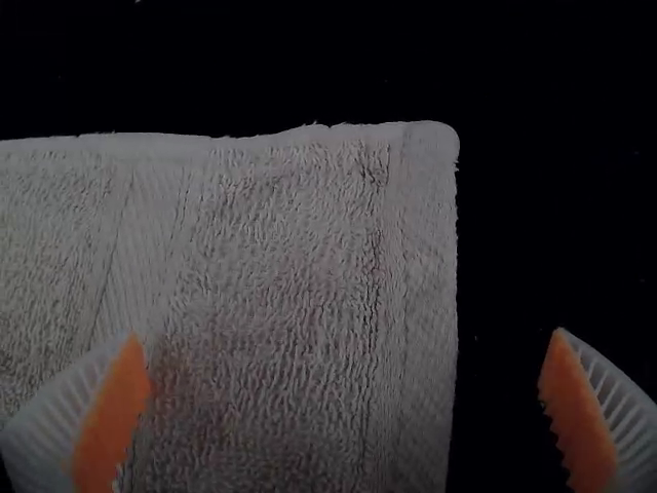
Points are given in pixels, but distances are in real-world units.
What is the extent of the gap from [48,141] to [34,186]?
1.5 cm

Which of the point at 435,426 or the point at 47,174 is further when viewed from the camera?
the point at 47,174

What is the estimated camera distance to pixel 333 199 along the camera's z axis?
127 millimetres

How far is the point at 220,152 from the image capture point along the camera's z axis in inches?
5.31

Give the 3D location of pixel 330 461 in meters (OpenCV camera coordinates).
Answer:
(-0.001, 0.041, 0.107)

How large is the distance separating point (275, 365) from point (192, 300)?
0.02 meters

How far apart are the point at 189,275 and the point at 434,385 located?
0.06 m

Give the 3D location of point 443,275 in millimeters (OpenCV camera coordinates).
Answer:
(23, 4, 119)

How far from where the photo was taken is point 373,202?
12.6cm

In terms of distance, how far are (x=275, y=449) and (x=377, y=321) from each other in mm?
34

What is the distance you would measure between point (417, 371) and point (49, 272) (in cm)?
9.2

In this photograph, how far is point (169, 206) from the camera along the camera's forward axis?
131mm

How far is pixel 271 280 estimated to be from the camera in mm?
122

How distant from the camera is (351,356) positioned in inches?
4.51

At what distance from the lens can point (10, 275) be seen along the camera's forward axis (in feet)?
0.42

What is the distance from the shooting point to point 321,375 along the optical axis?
114mm

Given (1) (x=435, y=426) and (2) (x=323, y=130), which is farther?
(2) (x=323, y=130)

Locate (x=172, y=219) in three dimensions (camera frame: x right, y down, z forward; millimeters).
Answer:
(-38, -9, 129)

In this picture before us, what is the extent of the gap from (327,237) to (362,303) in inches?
0.66

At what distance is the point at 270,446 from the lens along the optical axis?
4.29 inches
